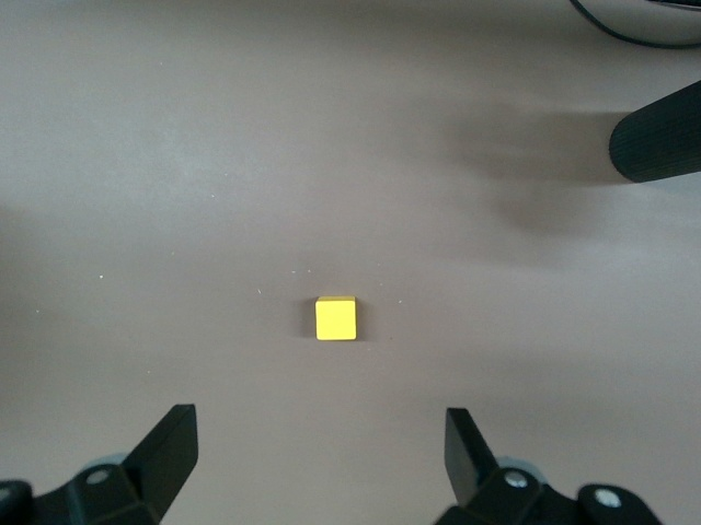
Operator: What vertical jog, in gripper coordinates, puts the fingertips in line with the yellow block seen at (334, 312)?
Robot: down: 44 millimetres
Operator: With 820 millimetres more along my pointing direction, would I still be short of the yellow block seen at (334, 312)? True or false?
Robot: false
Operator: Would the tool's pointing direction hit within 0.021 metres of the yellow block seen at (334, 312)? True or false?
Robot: false
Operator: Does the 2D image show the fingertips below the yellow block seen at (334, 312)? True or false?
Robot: true
